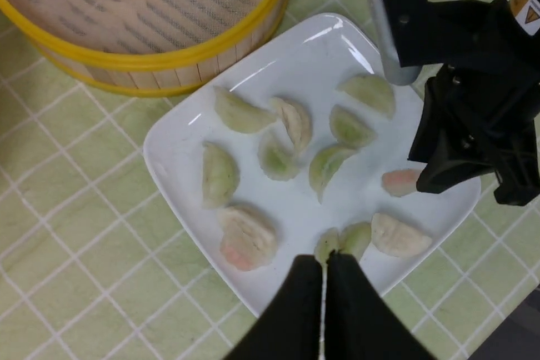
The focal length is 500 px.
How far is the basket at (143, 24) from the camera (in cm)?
39.9
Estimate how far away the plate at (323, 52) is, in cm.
43.2
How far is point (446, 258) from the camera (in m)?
0.454
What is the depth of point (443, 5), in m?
0.282
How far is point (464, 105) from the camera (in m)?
0.306
